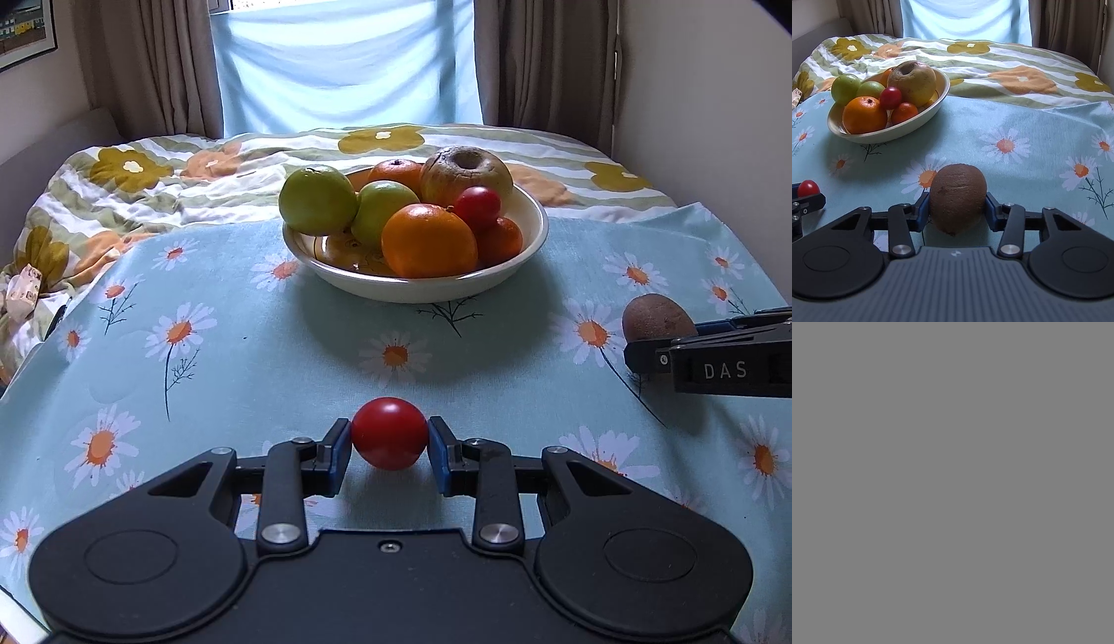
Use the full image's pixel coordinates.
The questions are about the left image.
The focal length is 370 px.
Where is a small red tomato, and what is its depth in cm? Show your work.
Pixel: (389, 432)
Opposite edges: (390, 396), (390, 471)
Size in the image = 471 - 396 = 75 px
Physical size ≈ 3.0 cm
Distance from the camera = focal length · physical size / size in the image = 370 · 3.0 / 75 = 14.8 cm
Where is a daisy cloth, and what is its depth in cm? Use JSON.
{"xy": [246, 357], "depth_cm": 21.8}
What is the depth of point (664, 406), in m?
0.170
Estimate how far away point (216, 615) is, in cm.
3.9
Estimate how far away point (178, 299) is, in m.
0.266
